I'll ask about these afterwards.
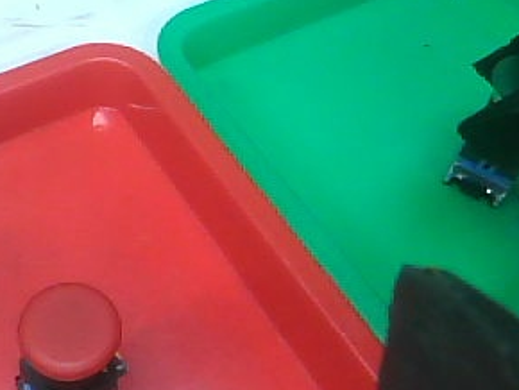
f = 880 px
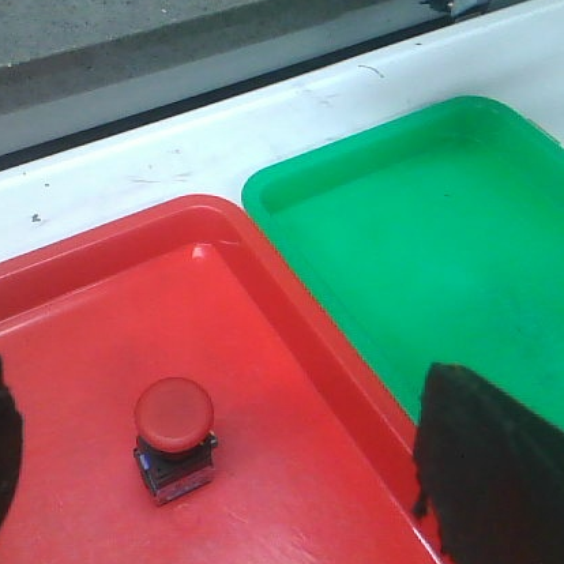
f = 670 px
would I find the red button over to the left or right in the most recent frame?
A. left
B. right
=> A.
